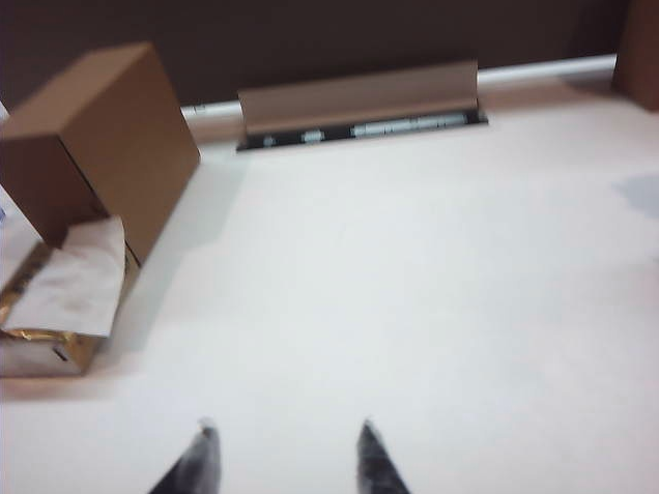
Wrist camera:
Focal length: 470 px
From the viewpoint of this photo, the box seen at (95, 134) is 18.6 inches away.
The actual distance between pixel (234, 438) and the box seen at (95, 134) is close to 12.7 inches.
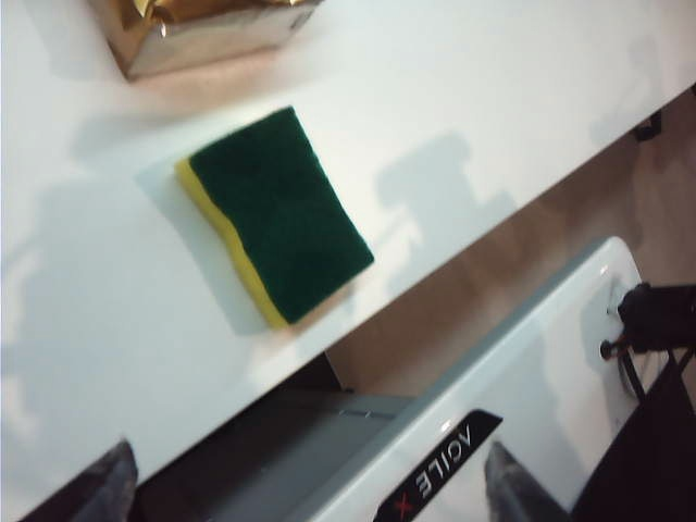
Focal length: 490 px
From the viewpoint of this photo, pixel (137, 340) is 9.9 inches away.
The actual distance between the tissue pack seen at (201, 33) and the sponge seen at (276, 212) is close to 3.7 inches.
